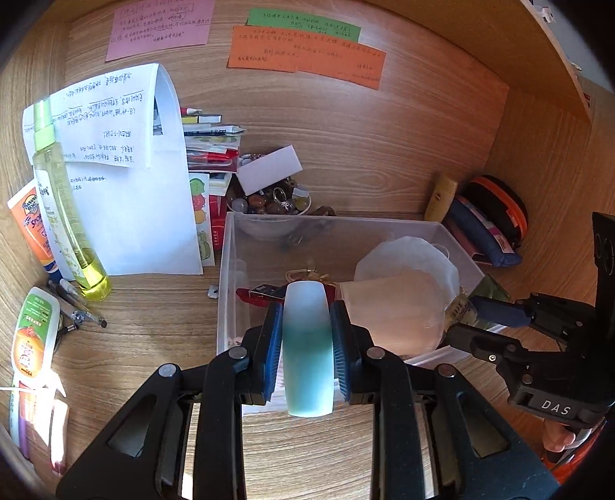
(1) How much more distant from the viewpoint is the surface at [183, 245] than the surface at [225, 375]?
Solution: 0.151 meters
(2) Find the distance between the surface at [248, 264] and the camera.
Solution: 0.253 meters
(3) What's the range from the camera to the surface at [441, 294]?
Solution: 0.135 meters
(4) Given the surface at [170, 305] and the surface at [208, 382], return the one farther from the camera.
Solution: the surface at [170, 305]
